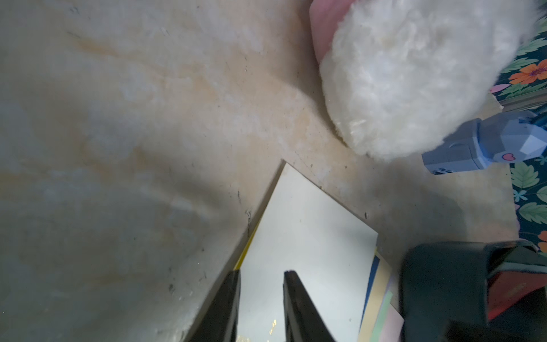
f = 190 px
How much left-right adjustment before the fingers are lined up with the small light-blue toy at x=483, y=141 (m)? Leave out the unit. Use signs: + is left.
-0.255
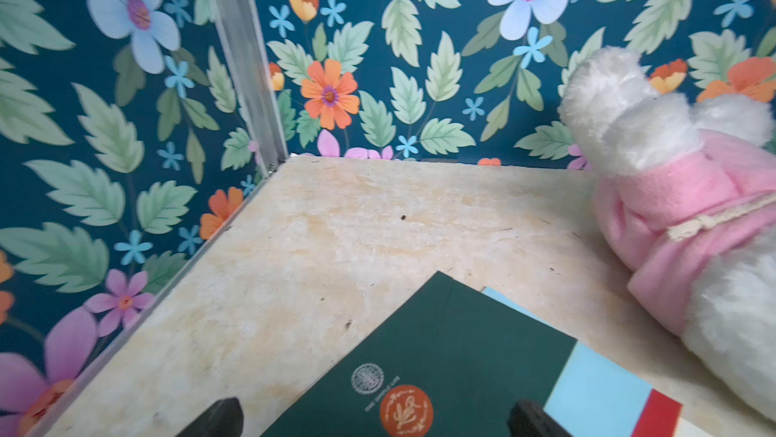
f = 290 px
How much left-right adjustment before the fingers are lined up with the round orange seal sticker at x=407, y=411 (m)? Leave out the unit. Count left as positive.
-0.018
